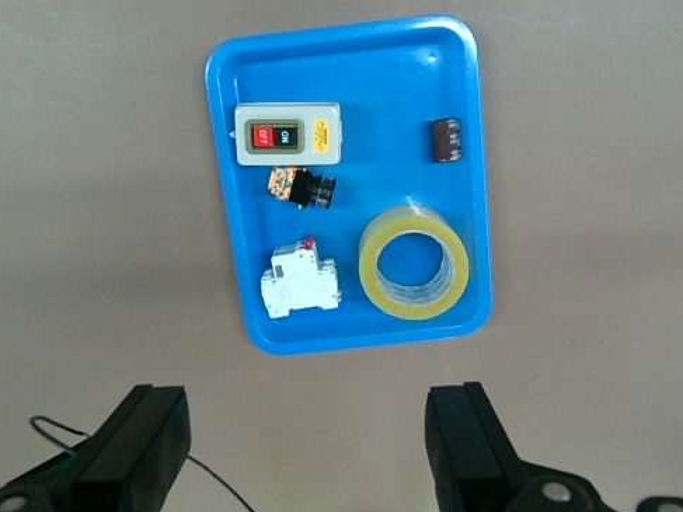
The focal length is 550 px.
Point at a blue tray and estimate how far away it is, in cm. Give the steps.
Position in the image: (338, 45)
Edge pixels: (337, 27), (371, 345)
Apparent span = √((371 - 337)² + (345 - 27)²) = 320 px
Actual span ≈ 33.0 cm
Distance from the camera = focal length · actual span / apparent span = 550 · 33.0 / 320 = 56.7 cm
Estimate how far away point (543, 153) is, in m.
0.571
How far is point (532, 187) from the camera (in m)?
0.580
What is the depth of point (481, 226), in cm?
56.0
